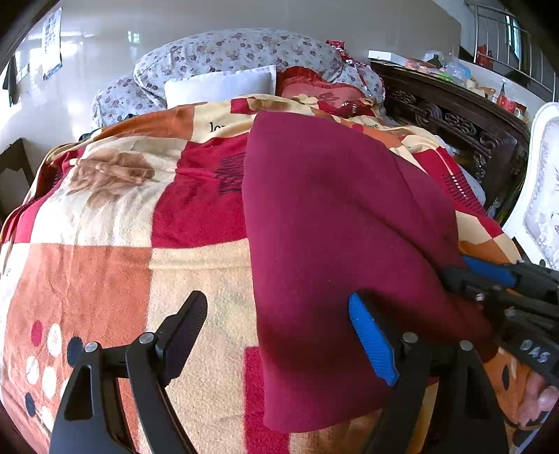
In three-dimensional space, how far apart are the point at x=167, y=213 and the floral quilt at pixel x=227, y=52 in millimetres? -> Approx. 790 mm
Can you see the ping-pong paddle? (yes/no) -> No
From this vantage point, how far off is the point at x=328, y=275 in millimetres? -> Approx. 115 mm
camera to the dark red garment at pixel x=332, y=227 distance pls
Report lengths in millimetres. -> Approx. 126 mm
